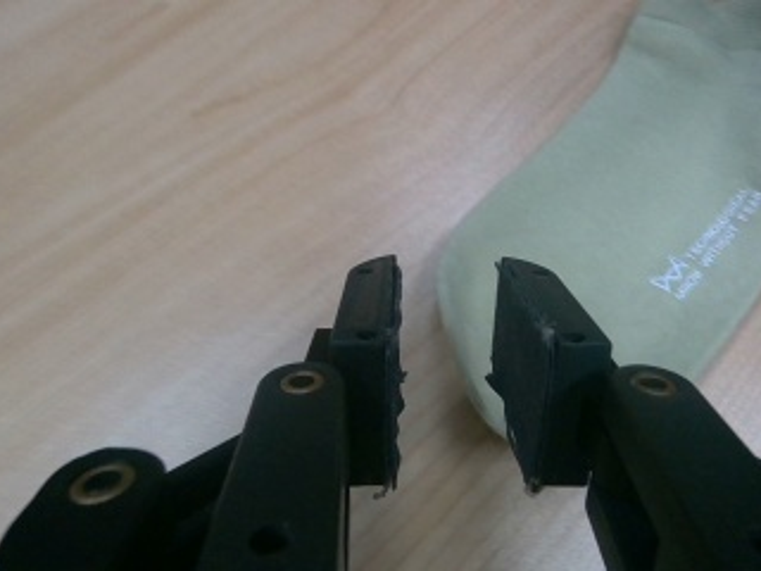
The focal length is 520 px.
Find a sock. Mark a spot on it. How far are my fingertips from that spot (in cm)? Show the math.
Where the fingertips would meet: at (443, 320), depth ≈ 11.4 cm
Sock: at (659, 201), depth ≈ 16.1 cm
Ahead = object depth - fingertip depth = 16.1 - 11.4 = 4.7 cm
Right of the fingertips ≈ 7.2 cm
Down from the fingertips ≈ -3.4 cm
Total distance = sqrt(ahead^2 + right^2 + down^2) = sqrt(4.7^2 + 7.2^2 + (-3.4)^2) = 9.2 cm
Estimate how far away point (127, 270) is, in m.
0.16
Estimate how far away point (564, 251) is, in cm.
15.3
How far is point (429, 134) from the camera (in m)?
0.18
